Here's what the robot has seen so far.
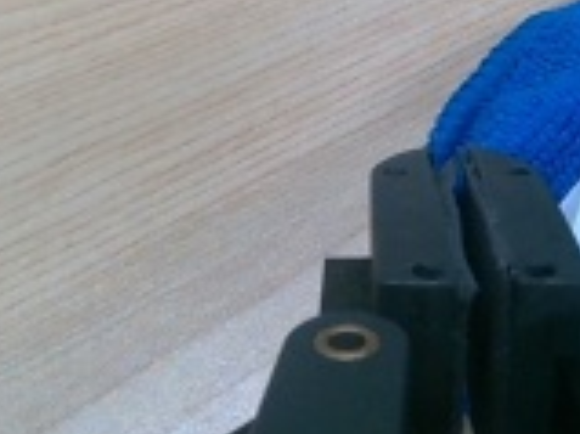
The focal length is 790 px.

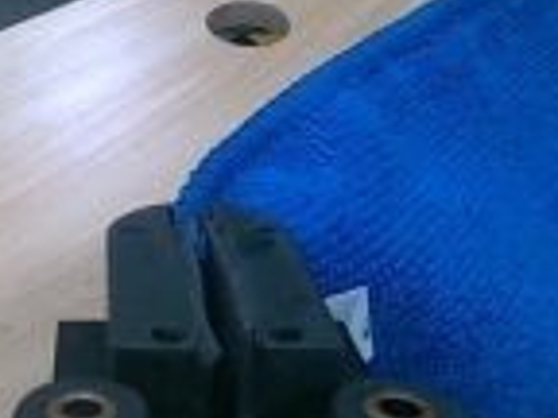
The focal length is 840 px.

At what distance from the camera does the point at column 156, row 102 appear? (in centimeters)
44.0

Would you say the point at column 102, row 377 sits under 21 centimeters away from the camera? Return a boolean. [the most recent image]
True

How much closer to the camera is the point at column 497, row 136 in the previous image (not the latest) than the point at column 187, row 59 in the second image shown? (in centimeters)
34.6

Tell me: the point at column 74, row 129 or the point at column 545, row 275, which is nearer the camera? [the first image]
point at column 545, row 275

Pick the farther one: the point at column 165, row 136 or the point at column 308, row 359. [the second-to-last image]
point at column 165, row 136

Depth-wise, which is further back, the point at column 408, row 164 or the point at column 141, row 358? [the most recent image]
point at column 408, row 164

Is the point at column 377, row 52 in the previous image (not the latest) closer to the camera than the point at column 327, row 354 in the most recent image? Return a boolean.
False

